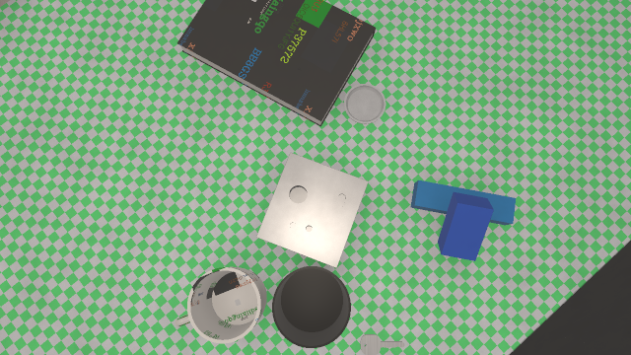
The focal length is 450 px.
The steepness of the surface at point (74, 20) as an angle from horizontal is 0°.
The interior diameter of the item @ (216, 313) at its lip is 8cm.
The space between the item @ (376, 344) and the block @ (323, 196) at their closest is 10cm.
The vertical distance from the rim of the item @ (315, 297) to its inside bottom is 9cm.
